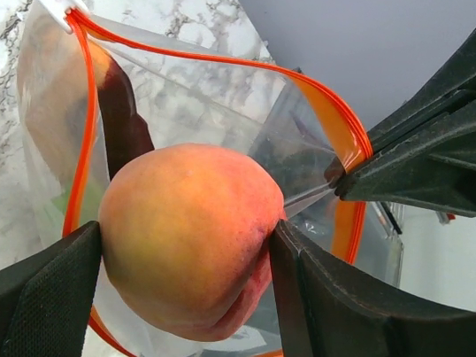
The side-to-side move that centers the gripper on the peach @ 188,238 is 0.2cm to the right.
